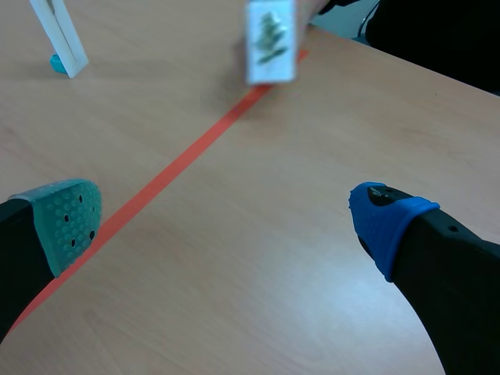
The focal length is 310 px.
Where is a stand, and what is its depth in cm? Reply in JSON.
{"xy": [59, 35], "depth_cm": 43.1}
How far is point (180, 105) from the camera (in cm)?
45.6
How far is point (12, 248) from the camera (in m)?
0.080
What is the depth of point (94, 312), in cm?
28.6
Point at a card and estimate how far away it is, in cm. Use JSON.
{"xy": [270, 40], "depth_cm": 36.8}
